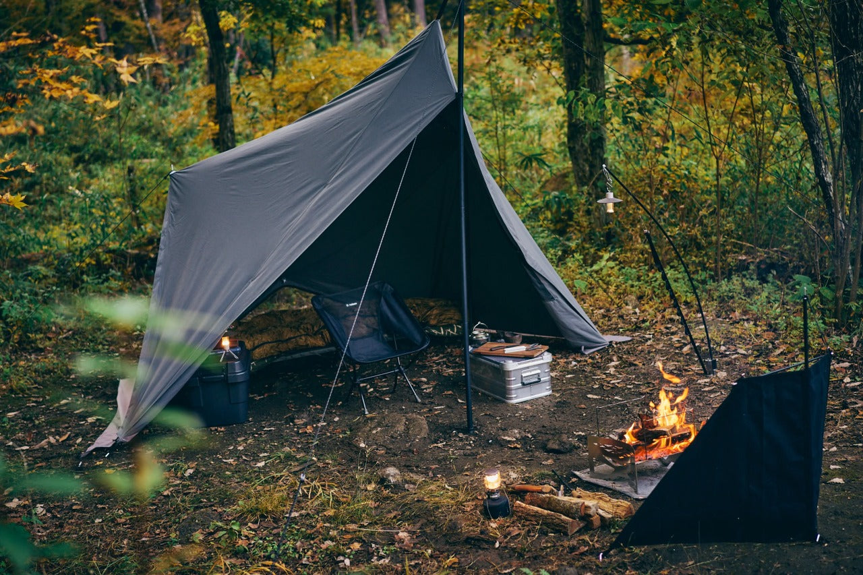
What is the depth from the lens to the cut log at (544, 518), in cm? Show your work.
Opposite edges: (512, 504), (581, 528)
Actual size across the view ≈ 33.4 cm
Size in the image = √((581 - 512)² + (528 - 504)²) = 73 px
Focal length ≈ 720 px
Depth = focal length × actual size / size in the image = 720 × 33.4 / 73 = 329.4 cm
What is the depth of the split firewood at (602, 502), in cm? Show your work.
Opposite edges: (571, 492), (634, 513)
Actual size across the view ≈ 30.7 cm
Size in the image = √((634 - 571)² + (513 - 492)²) = 66 px
Depth = focal length × actual size / size in the image = 720 × 30.7 / 66 = 334.9 cm
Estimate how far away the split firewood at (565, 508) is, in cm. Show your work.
Opposite edges: (524, 497), (596, 513)
Actual size across the view ≈ 34.0 cm
Size in the image = √((596 - 524)² + (513 - 497)²) = 74 px
Depth = focal length × actual size / size in the image = 720 × 34.0 / 74 = 330.8 cm
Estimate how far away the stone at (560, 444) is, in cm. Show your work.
Opposite edges: (545, 444), (576, 444)
Actual size across the view ≈ 18.5 cm
Size in the image = 576 - 545 = 31 px
Depth = focal length × actual size / size in the image = 720 × 18.5 / 31 = 429.7 cm
